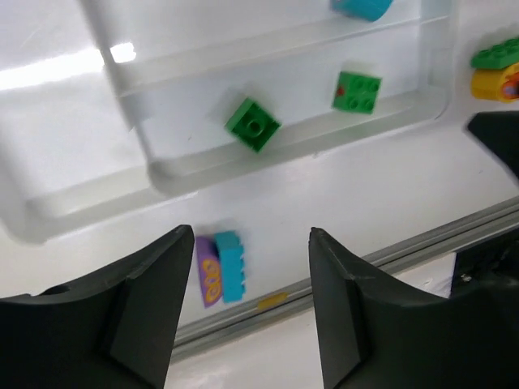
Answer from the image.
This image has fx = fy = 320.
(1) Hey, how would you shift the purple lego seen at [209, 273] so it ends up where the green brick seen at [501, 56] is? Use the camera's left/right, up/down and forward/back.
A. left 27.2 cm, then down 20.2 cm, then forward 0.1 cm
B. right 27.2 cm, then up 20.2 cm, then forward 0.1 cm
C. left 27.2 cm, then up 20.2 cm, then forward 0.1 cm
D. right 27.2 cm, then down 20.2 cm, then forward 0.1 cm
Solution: B
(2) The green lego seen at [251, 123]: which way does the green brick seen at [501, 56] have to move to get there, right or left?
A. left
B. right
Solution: A
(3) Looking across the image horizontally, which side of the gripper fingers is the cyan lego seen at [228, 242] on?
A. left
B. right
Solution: A
